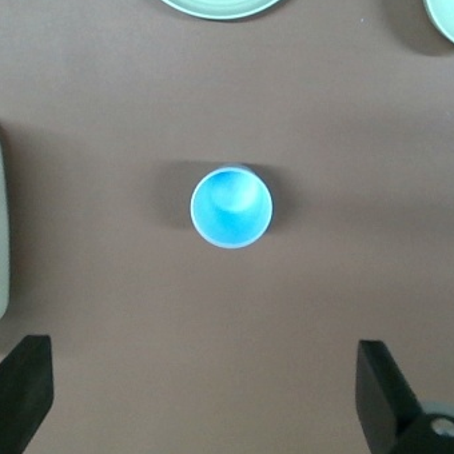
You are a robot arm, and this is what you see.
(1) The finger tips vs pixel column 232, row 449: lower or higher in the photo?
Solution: Higher.
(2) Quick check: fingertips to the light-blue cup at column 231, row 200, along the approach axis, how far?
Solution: 0.407 m.
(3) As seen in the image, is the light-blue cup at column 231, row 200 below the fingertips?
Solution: No.
